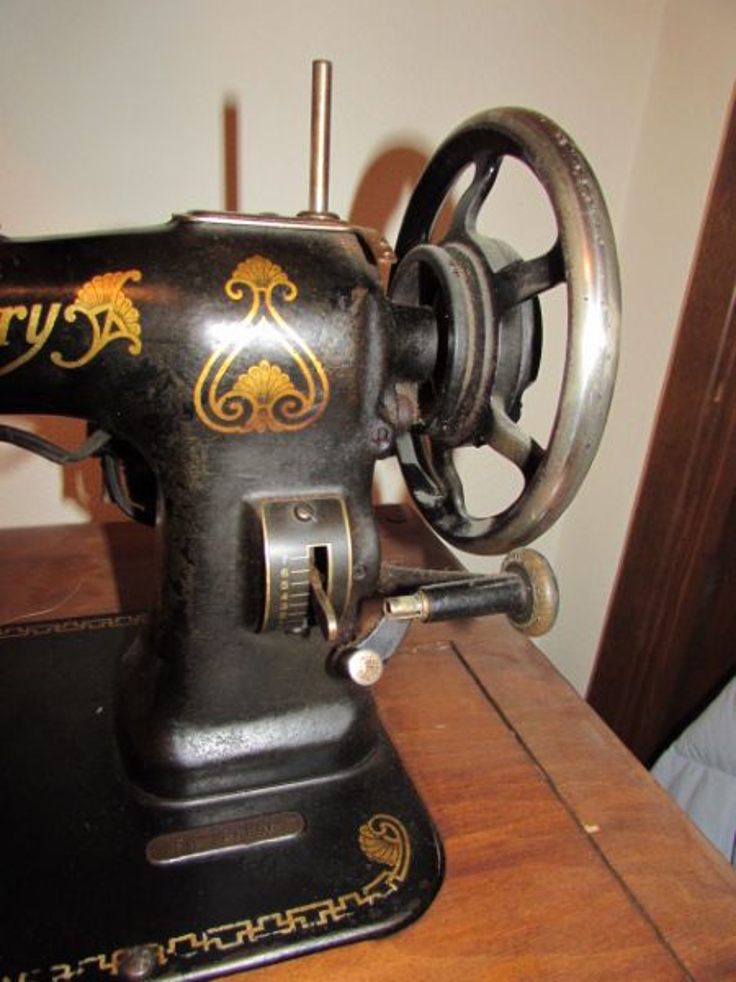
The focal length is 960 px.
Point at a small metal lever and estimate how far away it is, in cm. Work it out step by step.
Position in the image: (323, 604)
Edge pixels: (311, 562), (332, 640)
Size in pixels = √((332 - 311)² + (640 - 562)²) = 81 px
Actual size ≈ 2.4 cm
Distance = focal length · actual size / size in pixels = 960 · 2.4 / 81 = 28.4 cm
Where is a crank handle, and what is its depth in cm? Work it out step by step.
Position in the image: (489, 596)
Edge pixels: (385, 608), (556, 588)
Size in pixels = √((556 - 385)² + (608 - 588)²) = 172 px
Actual size ≈ 5.4 cm
Distance = focal length · actual size / size in pixels = 960 · 5.4 / 172 = 30.1 cm
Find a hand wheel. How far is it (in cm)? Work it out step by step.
Position in the image: (507, 328)
Edge pixels: (498, 550), (514, 108)
Size in pixels = √((514 - 498)² + (550 - 108)²) = 442 px
Actual size ≈ 13.4 cm
Distance = focal length · actual size / size in pixels = 960 · 13.4 / 442 = 29.1 cm
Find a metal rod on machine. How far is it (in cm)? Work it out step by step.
Position in the image: (321, 138)
Edge pixels: (318, 213), (323, 61)
Size in pixels = √((323 - 318)² + (213 - 61)²) = 152 px
Actual size ≈ 4.9 cm
Distance = focal length · actual size / size in pixels = 960 · 4.9 / 152 = 30.9 cm
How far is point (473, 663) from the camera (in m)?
0.402
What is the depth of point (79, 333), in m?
0.273
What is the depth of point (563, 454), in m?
0.256
